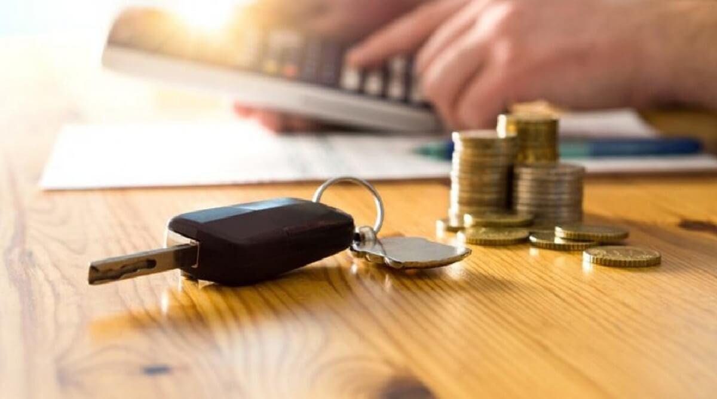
What's the distance from my viewpoint to the blue pen in inches? Roughly is fine.

Its depth is about 29 inches.

Which of the calculator and the gold coin seen at (621, 256) is at the greater distance from the camera?

The farther one is the calculator.

distance from the blue pen seen at (596, 148) to the calculator seen at (269, 70) in inches? Roughly is fine.

Approximately 7 inches.

Compared with the spot at pixel (278, 243), is the spot at pixel (395, 101) closer to the camera?

No

